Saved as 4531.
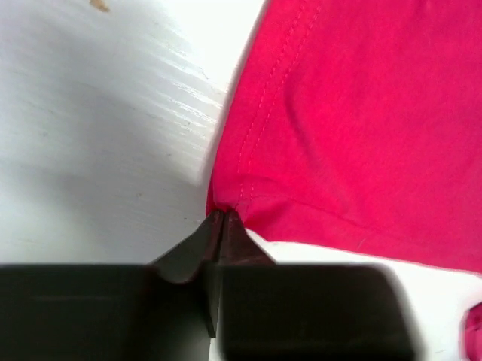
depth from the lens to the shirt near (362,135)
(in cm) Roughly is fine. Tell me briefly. It's about 15 centimetres away.
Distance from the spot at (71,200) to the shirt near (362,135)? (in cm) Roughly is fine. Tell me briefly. About 14 centimetres.
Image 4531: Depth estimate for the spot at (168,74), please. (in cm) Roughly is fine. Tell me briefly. It's about 11 centimetres away.
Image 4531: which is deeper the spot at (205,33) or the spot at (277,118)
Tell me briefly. The spot at (277,118) is further away.
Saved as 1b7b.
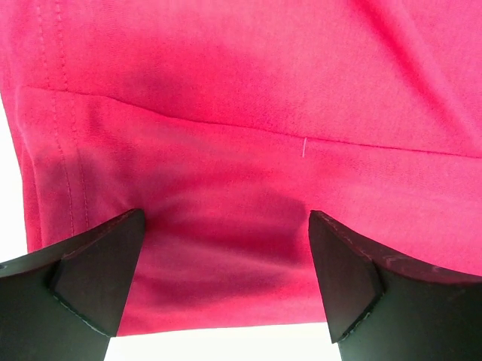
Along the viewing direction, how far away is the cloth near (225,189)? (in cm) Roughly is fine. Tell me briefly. That's 14 centimetres.
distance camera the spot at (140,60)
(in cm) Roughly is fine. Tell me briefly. About 12 centimetres.
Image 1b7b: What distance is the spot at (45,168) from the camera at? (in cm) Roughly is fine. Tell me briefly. Estimated at 13 centimetres.
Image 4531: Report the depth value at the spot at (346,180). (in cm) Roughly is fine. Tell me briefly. 16 centimetres or so.
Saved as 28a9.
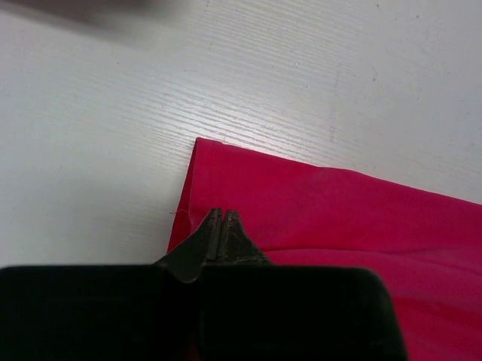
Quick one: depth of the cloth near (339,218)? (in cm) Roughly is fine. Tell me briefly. It's 22 centimetres away.
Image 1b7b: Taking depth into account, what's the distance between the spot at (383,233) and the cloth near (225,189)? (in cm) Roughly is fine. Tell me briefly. approx 9 centimetres
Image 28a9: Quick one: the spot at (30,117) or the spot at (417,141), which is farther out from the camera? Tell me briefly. That would be the spot at (417,141).
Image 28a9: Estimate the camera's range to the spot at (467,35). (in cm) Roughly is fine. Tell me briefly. Estimated at 26 centimetres.
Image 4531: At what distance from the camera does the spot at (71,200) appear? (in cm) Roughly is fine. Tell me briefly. Maybe 13 centimetres.
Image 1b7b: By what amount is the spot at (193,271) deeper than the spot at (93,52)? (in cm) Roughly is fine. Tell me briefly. Roughly 4 centimetres farther from the camera.
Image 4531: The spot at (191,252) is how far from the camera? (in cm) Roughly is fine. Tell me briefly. Around 9 centimetres.
